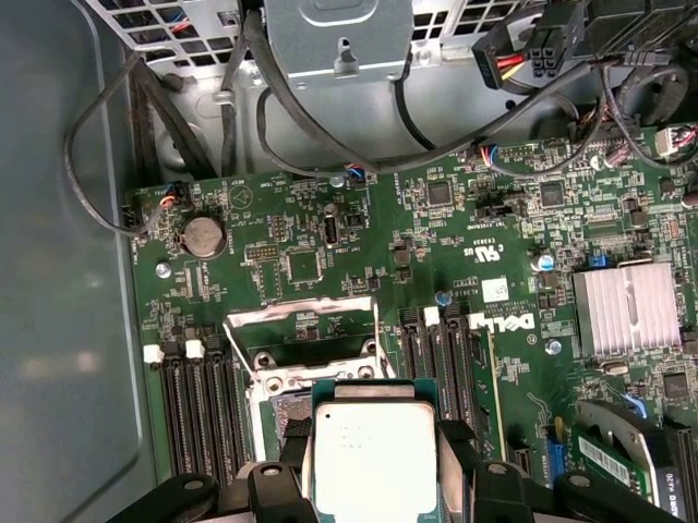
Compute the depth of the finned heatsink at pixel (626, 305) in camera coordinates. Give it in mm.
Roughly 210 millimeters
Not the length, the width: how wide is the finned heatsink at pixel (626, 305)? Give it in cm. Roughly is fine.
Roughly 5 centimeters
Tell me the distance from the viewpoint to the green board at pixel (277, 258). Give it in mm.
Roughly 223 millimeters
